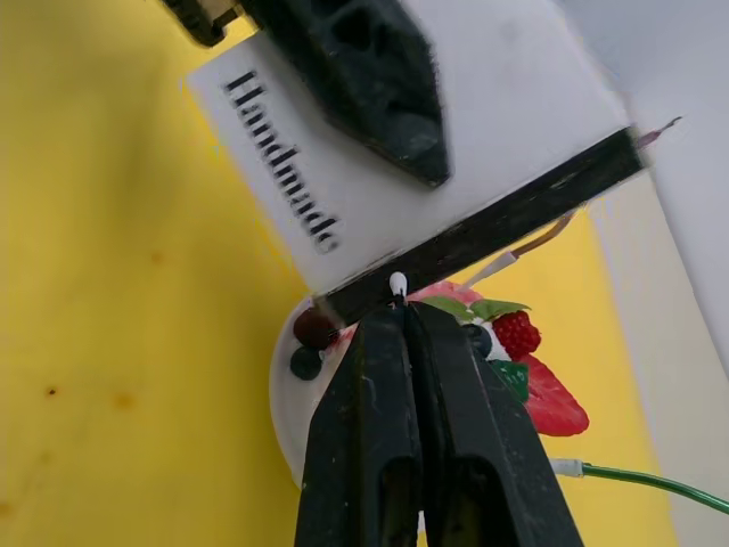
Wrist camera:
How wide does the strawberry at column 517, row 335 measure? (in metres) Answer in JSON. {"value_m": 0.014}
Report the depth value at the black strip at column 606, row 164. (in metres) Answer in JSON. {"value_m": 0.098}
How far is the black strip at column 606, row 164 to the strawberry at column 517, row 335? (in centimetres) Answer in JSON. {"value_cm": 8.7}
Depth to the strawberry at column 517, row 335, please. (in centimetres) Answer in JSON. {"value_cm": 17.1}
